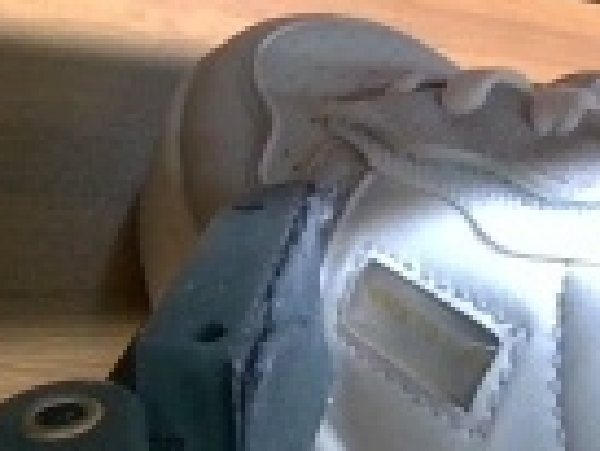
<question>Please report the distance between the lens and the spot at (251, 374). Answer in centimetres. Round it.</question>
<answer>Maybe 8 cm.</answer>
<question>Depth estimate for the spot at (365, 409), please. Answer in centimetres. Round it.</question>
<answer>Depth: 10 cm.</answer>
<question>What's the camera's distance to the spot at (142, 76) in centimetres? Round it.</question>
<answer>Roughly 20 cm from the viewpoint.</answer>
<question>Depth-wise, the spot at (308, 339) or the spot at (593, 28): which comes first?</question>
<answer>It looks like the spot at (308, 339) is nearer.</answer>
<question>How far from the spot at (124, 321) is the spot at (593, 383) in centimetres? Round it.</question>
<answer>Approximately 8 cm.</answer>
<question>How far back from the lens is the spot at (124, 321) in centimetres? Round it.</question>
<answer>Depth: 15 cm.</answer>
